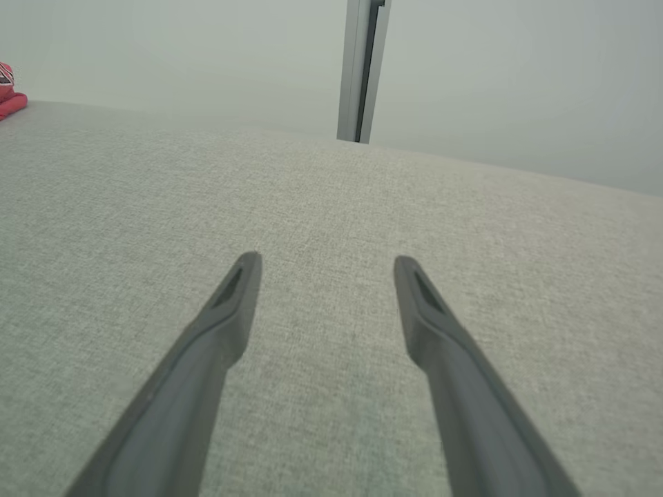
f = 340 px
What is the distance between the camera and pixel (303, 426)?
118 mm
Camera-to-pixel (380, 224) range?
215 mm
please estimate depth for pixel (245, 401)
124 mm
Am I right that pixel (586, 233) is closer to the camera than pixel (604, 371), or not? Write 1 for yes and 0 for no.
0
